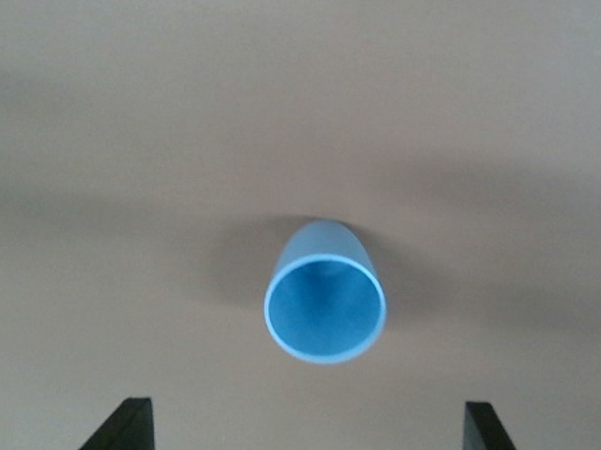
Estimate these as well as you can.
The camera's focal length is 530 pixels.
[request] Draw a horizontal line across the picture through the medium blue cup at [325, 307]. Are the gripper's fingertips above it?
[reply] No.
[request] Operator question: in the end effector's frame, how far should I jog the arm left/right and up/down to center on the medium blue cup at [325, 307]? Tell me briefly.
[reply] It's 0.005 meters to the left and 0.033 meters down.
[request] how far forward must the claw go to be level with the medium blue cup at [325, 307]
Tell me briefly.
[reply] Estimated 0.237 meters.
